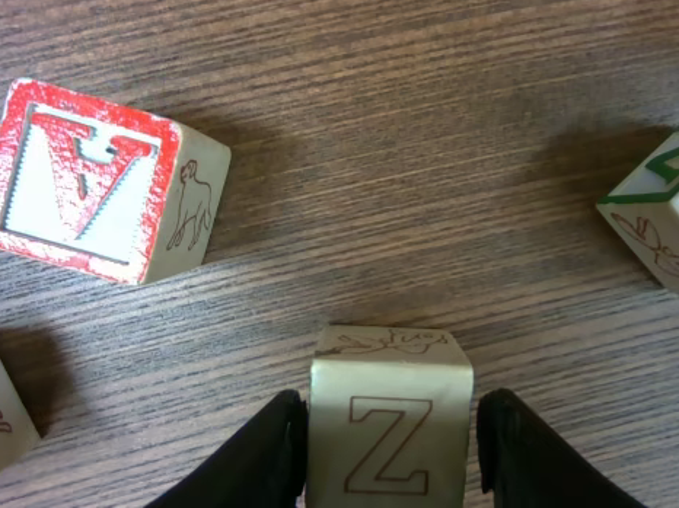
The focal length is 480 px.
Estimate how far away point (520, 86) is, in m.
0.12
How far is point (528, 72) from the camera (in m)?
0.12
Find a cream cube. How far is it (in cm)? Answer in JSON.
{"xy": [391, 393], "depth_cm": 8.7}
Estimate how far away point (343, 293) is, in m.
0.12
